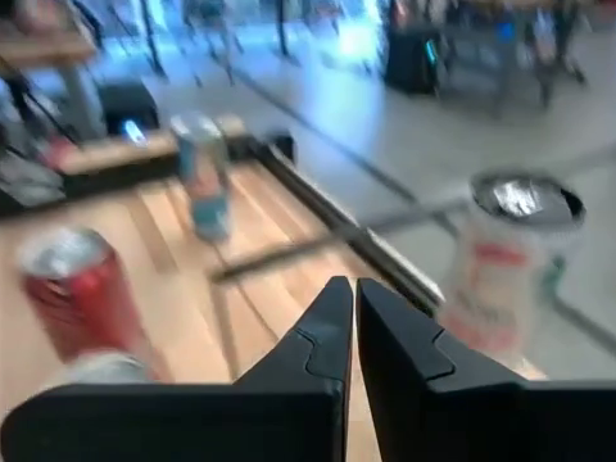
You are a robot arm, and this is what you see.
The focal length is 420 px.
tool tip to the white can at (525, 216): 126 mm
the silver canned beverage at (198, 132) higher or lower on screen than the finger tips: higher
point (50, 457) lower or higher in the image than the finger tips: lower
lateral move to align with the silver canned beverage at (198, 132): left 146 mm
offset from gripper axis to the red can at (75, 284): left 179 mm; down 78 mm
